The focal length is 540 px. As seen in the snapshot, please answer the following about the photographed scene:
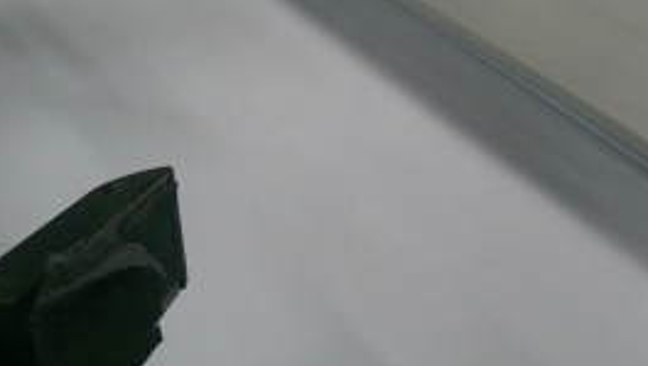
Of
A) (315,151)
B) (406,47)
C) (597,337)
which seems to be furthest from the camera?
(406,47)

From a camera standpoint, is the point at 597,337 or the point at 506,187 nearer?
the point at 597,337

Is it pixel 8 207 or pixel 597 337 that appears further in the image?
pixel 8 207

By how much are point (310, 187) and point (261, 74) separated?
0.08 m

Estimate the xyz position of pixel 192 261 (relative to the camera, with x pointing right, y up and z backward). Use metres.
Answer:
(-0.052, -0.031, -0.224)

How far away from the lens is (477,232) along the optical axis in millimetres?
219

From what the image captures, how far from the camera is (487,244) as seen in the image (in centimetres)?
21.5

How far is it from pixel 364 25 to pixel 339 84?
4.8 cm

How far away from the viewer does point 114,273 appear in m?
0.07

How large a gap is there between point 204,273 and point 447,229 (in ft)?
0.33

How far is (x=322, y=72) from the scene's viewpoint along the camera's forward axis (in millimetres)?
280

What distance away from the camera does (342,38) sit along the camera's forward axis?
295 mm

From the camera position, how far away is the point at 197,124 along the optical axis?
26.7 centimetres

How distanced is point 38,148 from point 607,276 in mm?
258

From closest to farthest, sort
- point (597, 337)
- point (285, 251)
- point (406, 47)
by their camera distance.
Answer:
1. point (597, 337)
2. point (285, 251)
3. point (406, 47)

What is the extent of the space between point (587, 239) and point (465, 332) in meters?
0.07

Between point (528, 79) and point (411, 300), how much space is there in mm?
127

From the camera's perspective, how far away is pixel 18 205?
9.77 inches

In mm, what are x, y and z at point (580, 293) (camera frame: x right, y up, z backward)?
(100, -43, -199)

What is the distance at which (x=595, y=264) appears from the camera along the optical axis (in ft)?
0.67

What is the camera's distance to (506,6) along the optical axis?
278mm

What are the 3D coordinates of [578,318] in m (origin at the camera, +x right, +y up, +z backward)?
(0.096, -0.051, -0.194)

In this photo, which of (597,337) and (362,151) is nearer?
(597,337)
